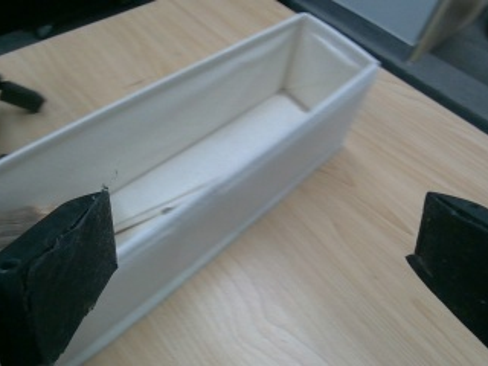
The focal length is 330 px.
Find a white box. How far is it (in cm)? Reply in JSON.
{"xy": [203, 147], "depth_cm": 34.2}
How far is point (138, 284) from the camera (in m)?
0.23
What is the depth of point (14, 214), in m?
0.22
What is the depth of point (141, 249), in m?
0.19
